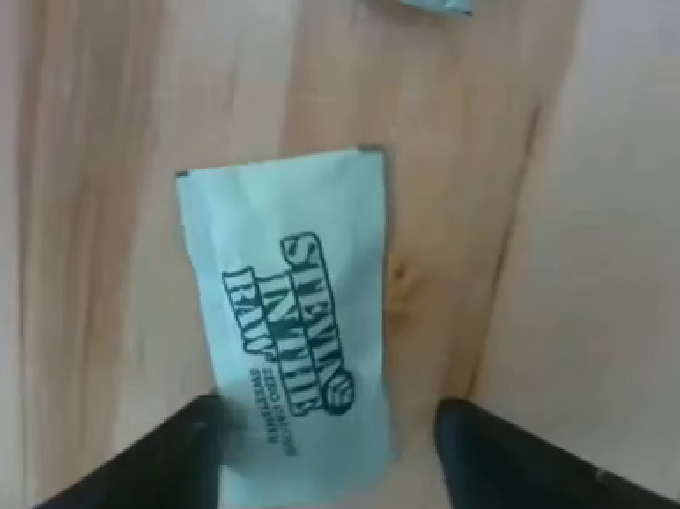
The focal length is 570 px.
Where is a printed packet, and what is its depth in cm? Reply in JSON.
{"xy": [286, 344], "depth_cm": 9.7}
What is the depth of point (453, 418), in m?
0.098
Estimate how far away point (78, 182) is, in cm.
9.0
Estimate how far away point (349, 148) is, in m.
0.086
